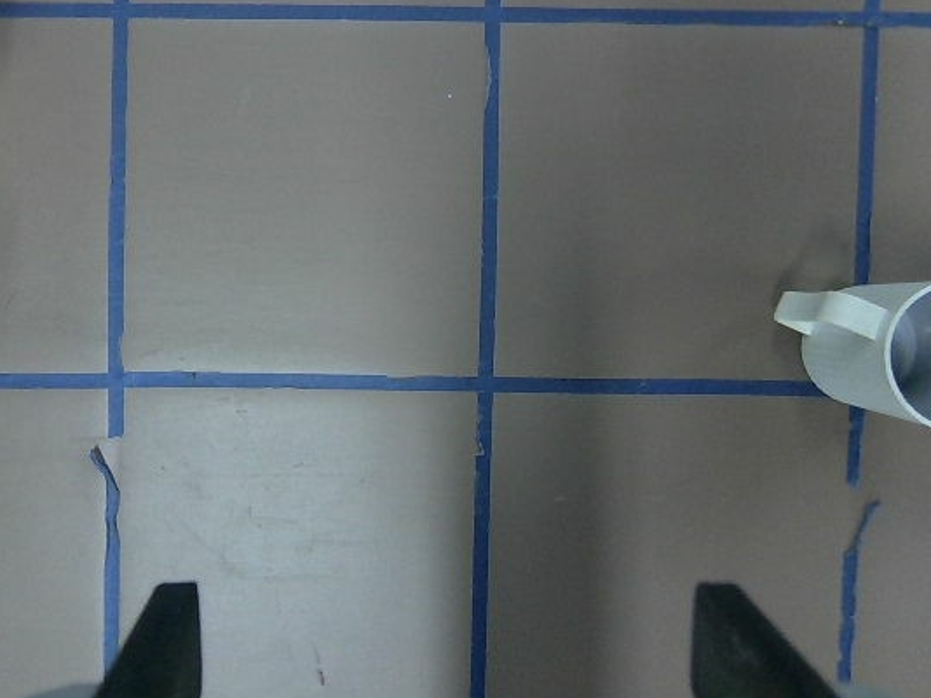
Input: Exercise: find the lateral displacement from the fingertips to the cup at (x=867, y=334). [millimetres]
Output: That's 249 millimetres right.
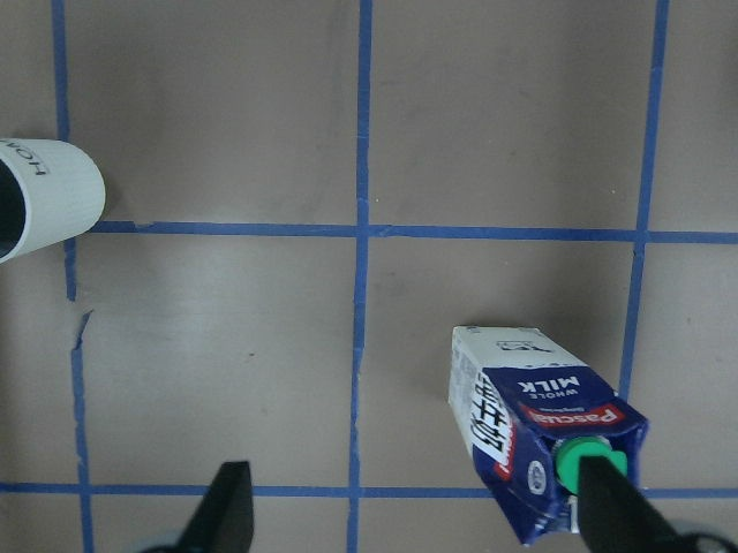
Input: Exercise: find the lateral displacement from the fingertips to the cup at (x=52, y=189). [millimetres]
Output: That's 226 millimetres left.
